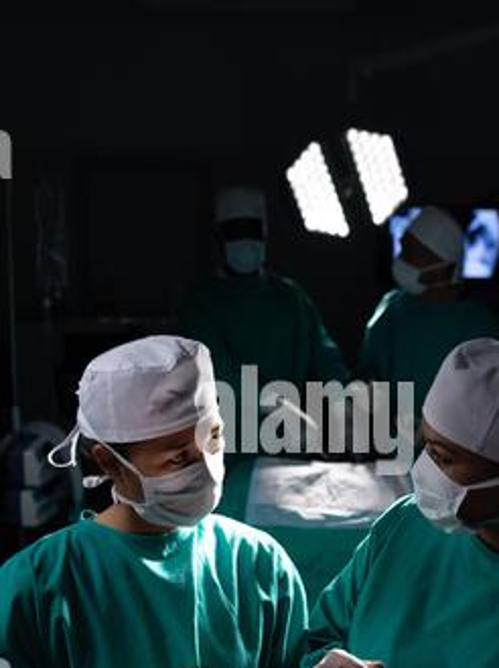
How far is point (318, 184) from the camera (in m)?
3.143
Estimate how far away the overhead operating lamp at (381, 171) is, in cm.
288.1
